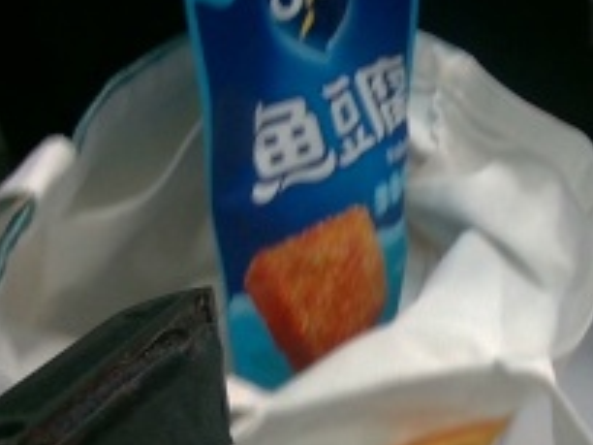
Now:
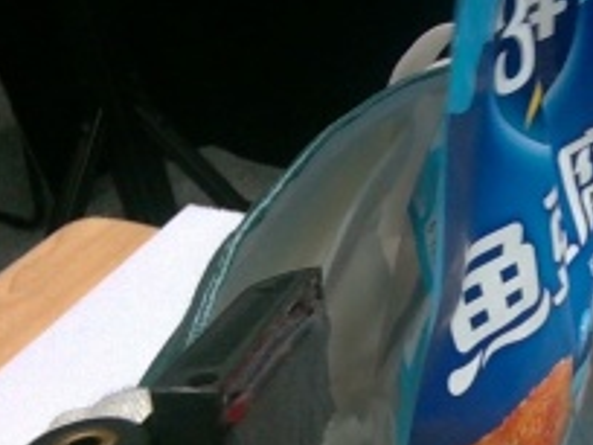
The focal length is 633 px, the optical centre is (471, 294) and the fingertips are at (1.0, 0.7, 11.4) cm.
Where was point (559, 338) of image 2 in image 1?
[353, 191]
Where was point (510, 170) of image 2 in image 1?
[291, 66]
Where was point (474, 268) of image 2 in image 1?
[269, 124]
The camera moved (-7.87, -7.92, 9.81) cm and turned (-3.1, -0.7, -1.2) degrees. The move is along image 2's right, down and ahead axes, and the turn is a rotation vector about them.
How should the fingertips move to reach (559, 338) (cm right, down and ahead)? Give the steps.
Same point in image 1: (353, 191)
Lens distortion: small
Without the rotation = (353, 191) rotated by (3.1, 0.7, 1.2) degrees = (362, 153)
Disparity in x = 362 − 559 = -197 px
Pixels from centre = 362 − 471 = -109 px
Depth = (focal length × move right − pixels from centre × move ahead) ÷ disparity = (633 × (-7.87) − (-109) × 9.81) ÷ (-197) = (-4981.71 − (-1069.29)) ÷ (-197) = -3912.42 ÷ (-197) = 19.9 cm
Right of the camera = (x − centre x) × depth ÷ focal length = (559 − 471) × 19.9 ÷ 633 = 2.8 cm
Down from the camera = (y − centre y) × depth ÷ focal length = (338 − 294) × 19.9 ÷ 633 = 1.4 cm
Offset = (right, down, depth) − fingertips = (2.8, 1.4, 19.9) − (1.0, 0.7, 11.4) = (1.8, 0.7, 8.5) cm
Between the fingers? no
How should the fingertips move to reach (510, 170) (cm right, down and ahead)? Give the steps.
Same point in image 1: (291, 66)
Lens distortion: small
Without the rotation = (291, 66) rotated by (3.1, 0.7, 1.2) degrees = (301, 24)
Disparity in x = 301 − 510 = -209 px
Pixels from centre = 301 − 471 = -170 px
Depth = (focal length × move right − pixels from centre × move ahead) ÷ disparity = (633 × (-7.87) − (-170) × 9.81) ÷ (-209) = (-4981.71 − (-1667.7)) ÷ (-209) = -3314.01 ÷ (-209) = 15.9 cm
Right of the camera = (x − centre x) × depth ÷ focal length = (510 − 471) × 15.9 ÷ 633 = 1.0 cm
Down from the camera = (y − centre y) × depth ÷ focal length = (170 − 294) × 15.9 ÷ 633 = -3.1 cm
Offset = (right, down, depth) − fingertips = (1.0, -3.1, 15.9) − (1.0, 0.7, 11.4) = (0.0, -3.8, 4.5) cm
Between the fingers? no
